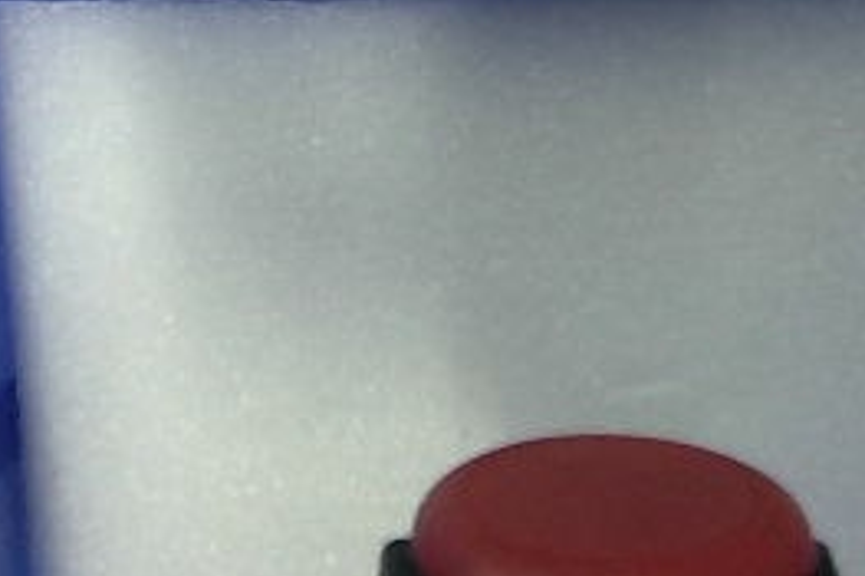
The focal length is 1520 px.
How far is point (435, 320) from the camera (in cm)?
20.7
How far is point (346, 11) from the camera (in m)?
0.203
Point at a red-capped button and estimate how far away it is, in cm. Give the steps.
Position in the image: (600, 551)
Opposite edges: (417, 565), (811, 532)
Apparent span = sqrt((811 - 417)**2 + (565 - 532)**2) = 395 px
Physical span ~ 3.6 cm
Depth = focal length * physical span / apparent span = 1520 * 3.6 / 395 = 13.9 cm
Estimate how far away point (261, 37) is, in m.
0.203
